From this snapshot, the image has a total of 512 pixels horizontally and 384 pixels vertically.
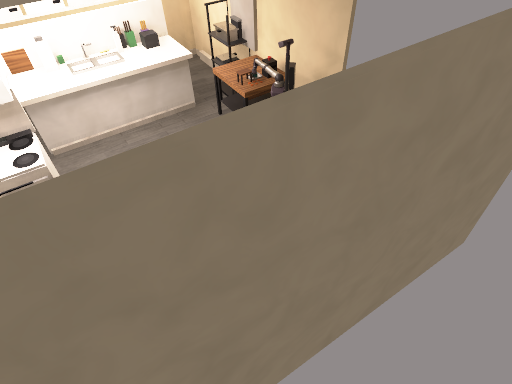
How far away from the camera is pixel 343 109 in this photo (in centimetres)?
120.1

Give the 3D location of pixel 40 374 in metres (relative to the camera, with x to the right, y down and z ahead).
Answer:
(-0.705, 0.597, 1.130)

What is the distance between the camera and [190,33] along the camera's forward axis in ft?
24.257

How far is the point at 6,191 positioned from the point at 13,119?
0.910 metres

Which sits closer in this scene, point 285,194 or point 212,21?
point 285,194

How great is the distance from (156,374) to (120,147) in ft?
14.380

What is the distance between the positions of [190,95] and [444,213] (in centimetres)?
460.4

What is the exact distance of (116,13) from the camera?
5.406m

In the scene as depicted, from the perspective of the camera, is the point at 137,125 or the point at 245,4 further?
the point at 137,125

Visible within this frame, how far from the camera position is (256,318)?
1861 mm

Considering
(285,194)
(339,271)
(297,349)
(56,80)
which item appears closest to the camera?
(285,194)

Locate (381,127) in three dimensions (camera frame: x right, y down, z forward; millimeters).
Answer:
(515, -264, 1416)

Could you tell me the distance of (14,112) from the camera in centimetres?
386.1

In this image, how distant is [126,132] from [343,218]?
4.796 m

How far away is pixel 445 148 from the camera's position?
1.939m

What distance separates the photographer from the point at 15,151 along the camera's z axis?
382.3 centimetres

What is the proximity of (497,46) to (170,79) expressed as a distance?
4.918m

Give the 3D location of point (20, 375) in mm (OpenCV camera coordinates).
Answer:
(-736, 573, 1079)

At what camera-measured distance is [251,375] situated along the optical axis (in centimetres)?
240.8

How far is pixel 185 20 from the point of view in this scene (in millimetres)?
7173

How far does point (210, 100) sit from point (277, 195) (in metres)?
5.342

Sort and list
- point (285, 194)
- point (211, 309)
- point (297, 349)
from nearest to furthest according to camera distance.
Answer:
point (285, 194), point (211, 309), point (297, 349)

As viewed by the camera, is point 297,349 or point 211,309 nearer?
point 211,309
